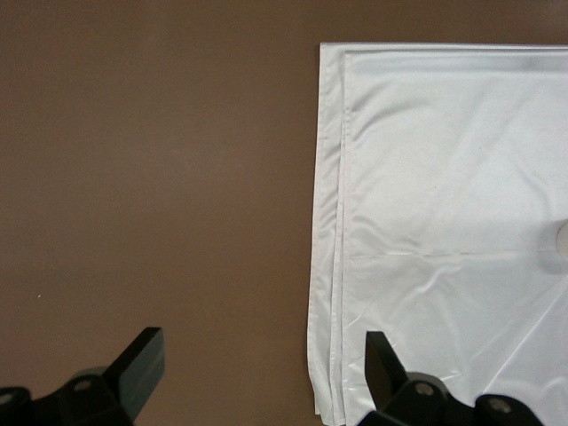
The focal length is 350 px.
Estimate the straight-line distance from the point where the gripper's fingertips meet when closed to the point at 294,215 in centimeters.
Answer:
46.3

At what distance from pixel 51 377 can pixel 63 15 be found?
0.68m

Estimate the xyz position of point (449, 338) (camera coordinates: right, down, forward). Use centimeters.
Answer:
(30.0, 22.4, 62.9)

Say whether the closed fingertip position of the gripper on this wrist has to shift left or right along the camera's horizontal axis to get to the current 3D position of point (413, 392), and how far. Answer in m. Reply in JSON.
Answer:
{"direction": "right", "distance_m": 0.049}

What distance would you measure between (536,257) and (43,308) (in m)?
0.92

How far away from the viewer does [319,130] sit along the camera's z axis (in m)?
0.61

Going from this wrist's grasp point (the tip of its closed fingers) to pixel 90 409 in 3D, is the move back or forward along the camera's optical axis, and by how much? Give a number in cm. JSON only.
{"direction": "back", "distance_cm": 7.2}

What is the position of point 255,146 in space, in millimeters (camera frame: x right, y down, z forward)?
(-56, -125, 614)

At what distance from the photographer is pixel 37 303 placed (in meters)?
0.65

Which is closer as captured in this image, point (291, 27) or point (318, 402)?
point (291, 27)

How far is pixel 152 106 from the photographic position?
61.3 centimetres

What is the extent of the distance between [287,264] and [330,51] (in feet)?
1.25

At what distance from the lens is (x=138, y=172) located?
2.049ft

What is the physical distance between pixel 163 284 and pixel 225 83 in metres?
0.38

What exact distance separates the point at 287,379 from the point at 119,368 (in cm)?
59.4

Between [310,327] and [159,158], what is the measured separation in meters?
0.42

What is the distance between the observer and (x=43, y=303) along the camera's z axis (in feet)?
2.14

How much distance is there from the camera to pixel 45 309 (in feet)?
2.14

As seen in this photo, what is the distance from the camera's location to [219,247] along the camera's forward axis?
63.2 centimetres

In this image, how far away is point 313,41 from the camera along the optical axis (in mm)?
595

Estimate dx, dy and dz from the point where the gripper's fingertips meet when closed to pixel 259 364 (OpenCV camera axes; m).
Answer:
(-0.041, 0.217, 0.484)

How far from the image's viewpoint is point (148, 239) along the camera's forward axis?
0.63 meters

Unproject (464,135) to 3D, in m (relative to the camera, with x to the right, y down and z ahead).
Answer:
(0.311, -0.143, 0.598)
